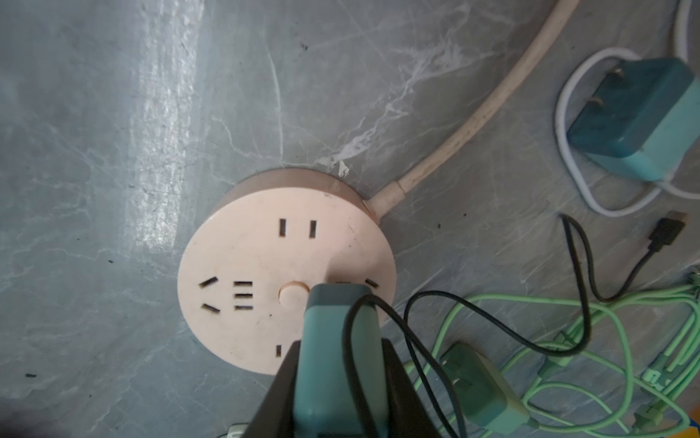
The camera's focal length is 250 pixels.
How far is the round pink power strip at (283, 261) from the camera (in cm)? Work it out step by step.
Real span ≈ 9.5 cm
Edge pixels: (186, 321), (368, 210)
Apparent span = sqrt((368 - 186)^2 + (321 - 210)^2) = 213 px
Depth = focal length * real span / apparent span = 250 * 9.5 / 213 = 11.2 cm
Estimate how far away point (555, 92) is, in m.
0.129
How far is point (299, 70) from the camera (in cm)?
10.8
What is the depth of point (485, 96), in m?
0.124
